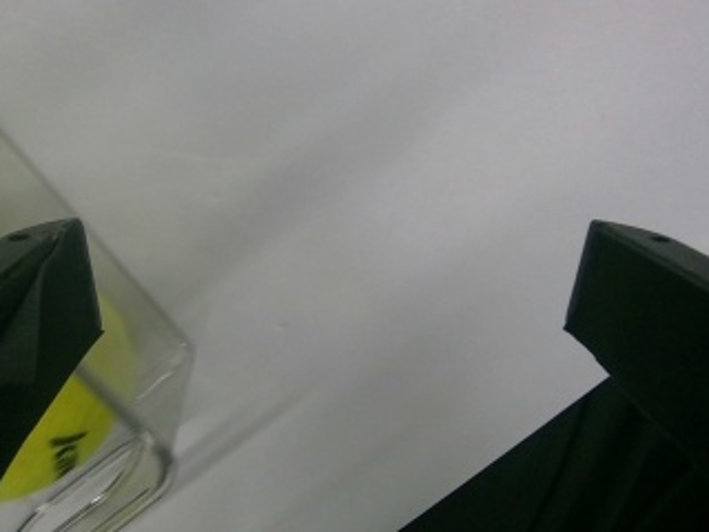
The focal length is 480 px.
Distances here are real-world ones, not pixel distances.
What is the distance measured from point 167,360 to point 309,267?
0.216ft

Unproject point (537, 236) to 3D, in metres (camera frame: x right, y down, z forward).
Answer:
(0.074, -0.012, 0.203)

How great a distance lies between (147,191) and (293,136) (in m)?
0.056

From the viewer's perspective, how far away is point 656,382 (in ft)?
0.256

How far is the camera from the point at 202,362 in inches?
7.25

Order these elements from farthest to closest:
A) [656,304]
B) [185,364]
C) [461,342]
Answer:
1. [461,342]
2. [185,364]
3. [656,304]

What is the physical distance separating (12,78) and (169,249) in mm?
76

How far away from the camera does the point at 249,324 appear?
0.185 metres

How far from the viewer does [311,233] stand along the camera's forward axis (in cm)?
18.3

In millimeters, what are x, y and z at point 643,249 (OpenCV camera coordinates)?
(45, -3, 80)

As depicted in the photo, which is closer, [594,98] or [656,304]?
[656,304]

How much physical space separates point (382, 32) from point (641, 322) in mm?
135

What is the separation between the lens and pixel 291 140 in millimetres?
174

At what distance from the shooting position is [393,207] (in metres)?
0.188

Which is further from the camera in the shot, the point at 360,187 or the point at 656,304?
the point at 360,187

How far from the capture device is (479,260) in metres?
0.201

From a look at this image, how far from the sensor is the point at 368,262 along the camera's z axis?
0.625ft

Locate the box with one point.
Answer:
(109, 333)
